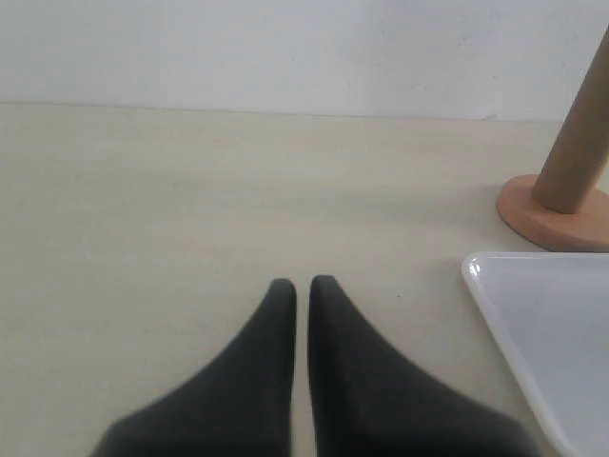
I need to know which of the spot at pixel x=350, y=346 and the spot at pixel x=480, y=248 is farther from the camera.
The spot at pixel x=480, y=248.

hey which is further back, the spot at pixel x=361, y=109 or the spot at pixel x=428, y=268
The spot at pixel x=361, y=109.

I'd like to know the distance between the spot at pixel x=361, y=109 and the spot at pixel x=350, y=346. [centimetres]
About 59.6 centimeters.

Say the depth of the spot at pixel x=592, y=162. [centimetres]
About 43.1 centimeters.

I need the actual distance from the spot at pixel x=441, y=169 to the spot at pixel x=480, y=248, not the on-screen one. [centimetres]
About 14.4 centimeters.

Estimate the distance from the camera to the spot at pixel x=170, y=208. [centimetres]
About 43.5 centimeters.

